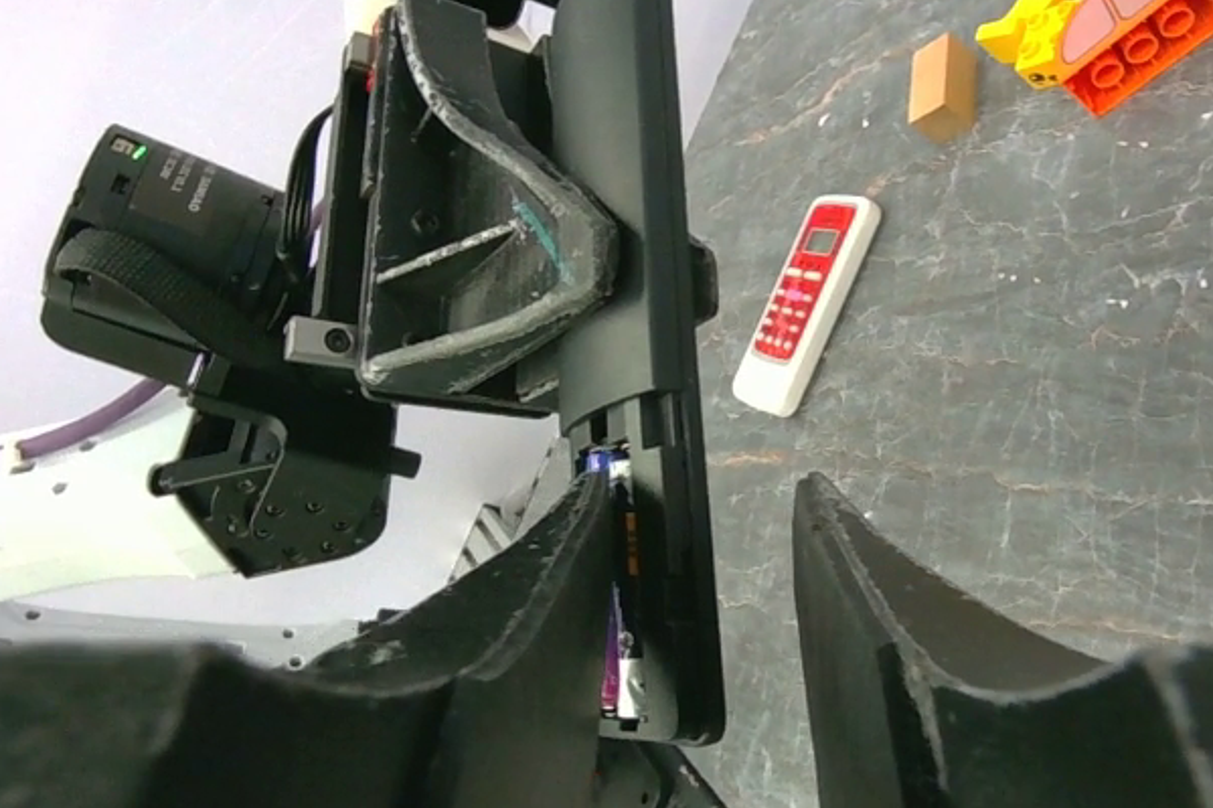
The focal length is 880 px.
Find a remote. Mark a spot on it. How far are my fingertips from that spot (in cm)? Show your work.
Where the fingertips would meet: at (705, 488), depth: about 15.0 cm
Remote: at (823, 264), depth: about 49.9 cm
Ahead = object depth - fingertip depth = 49.9 - 15.0 = 34.9 cm
Right of the fingertips: about 6.3 cm
Down from the fingertips: about -8.8 cm
Total distance = sqrt(ahead^2 + right^2 + down^2) = sqrt(34.9^2 + 6.3^2 + (-8.8)^2) = 36.5 cm
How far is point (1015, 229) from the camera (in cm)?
41.4
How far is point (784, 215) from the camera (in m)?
0.581
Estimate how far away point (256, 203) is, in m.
0.270
